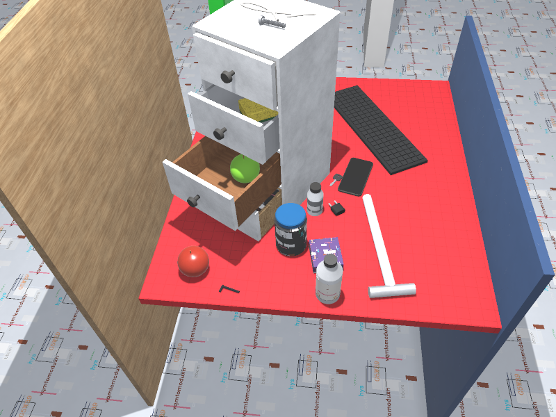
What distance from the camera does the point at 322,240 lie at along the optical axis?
1.229 m

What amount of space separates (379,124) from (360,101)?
131mm

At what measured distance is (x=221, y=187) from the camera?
121.8cm

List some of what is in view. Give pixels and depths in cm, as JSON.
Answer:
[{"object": "box", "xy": [324, 249], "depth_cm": 121.0}, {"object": "phone", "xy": [355, 176], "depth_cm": 140.4}, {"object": "bottle", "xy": [315, 199], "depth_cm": 126.9}]

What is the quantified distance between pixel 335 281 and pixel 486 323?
1.209 ft

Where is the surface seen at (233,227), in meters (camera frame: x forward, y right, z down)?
(1.118, -0.105, 0.045)

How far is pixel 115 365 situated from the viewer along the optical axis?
1.903 metres

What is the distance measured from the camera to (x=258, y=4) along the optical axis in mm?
1075

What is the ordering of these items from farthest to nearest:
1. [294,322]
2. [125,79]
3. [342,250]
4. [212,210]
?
1. [294,322]
2. [125,79]
3. [342,250]
4. [212,210]

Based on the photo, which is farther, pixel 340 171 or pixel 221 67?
pixel 340 171

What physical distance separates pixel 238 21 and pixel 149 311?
3.567 feet

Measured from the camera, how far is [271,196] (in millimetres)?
1323

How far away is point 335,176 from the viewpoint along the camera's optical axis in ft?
4.645

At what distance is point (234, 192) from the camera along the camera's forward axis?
120.7cm

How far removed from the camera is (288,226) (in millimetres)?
1139

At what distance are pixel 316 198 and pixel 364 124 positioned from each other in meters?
0.418

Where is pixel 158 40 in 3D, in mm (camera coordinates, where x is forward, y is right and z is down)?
(1617, -411, -576)

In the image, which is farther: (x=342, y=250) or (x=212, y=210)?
(x=342, y=250)
